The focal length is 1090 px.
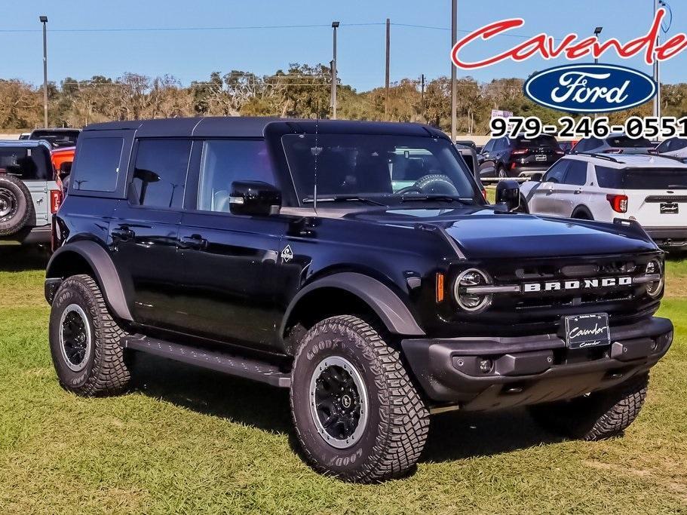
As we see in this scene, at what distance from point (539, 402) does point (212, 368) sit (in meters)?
2.00

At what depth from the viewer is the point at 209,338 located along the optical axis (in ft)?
22.1

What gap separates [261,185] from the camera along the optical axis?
20.3 ft

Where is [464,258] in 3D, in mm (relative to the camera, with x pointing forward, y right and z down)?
(5228, 577, 4)

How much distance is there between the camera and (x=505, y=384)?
5.32m

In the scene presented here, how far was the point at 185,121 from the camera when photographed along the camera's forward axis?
7286 millimetres

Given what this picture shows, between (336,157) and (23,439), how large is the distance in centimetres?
249

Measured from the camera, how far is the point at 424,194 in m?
6.76

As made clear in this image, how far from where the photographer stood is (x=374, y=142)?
270 inches

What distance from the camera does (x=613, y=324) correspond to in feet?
18.8

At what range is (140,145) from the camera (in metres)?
7.62

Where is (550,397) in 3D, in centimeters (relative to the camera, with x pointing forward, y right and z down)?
(569, 108, 73)

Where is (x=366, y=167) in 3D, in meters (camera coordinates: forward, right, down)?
(6.73, 0.14, -0.56)

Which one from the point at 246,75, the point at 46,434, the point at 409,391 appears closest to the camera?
the point at 409,391

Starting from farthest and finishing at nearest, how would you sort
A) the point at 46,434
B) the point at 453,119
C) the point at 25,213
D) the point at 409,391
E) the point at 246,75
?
1. the point at 246,75
2. the point at 453,119
3. the point at 25,213
4. the point at 46,434
5. the point at 409,391

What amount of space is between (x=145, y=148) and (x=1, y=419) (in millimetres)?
2046

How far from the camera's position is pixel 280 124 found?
21.9 ft

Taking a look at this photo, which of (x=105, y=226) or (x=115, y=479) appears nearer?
(x=115, y=479)

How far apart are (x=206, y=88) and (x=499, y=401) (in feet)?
170

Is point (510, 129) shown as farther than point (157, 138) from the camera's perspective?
Yes

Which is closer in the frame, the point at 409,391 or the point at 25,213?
the point at 409,391

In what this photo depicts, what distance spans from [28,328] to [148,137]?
3.73 metres

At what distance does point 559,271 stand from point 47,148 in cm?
1156
